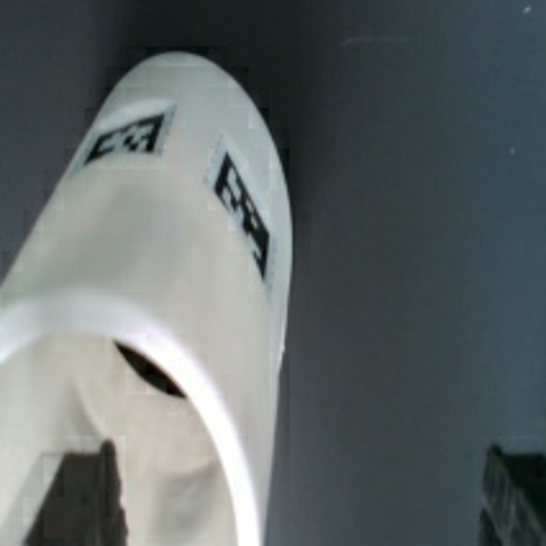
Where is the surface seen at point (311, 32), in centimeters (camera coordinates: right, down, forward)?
(1.5, -5.2, 15.5)

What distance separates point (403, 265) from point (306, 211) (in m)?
0.044

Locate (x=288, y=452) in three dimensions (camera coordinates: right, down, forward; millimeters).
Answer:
(7, 47, 190)

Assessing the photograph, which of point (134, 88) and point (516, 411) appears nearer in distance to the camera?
point (134, 88)

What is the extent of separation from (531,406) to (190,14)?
0.179 meters

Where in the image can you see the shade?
[162,319]

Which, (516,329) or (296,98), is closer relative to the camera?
(296,98)

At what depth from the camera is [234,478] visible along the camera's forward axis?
0.077m

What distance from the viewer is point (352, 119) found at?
0.529 feet

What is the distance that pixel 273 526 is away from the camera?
19.8cm

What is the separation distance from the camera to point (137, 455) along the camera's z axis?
148 mm

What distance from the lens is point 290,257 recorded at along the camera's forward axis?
16.3 cm

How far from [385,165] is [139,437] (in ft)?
0.374

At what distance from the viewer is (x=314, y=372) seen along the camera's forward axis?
183 millimetres

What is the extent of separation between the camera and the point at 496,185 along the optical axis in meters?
0.168

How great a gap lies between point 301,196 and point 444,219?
0.061 meters

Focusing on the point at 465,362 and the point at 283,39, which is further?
the point at 465,362

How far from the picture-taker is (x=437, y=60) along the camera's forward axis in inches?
6.22
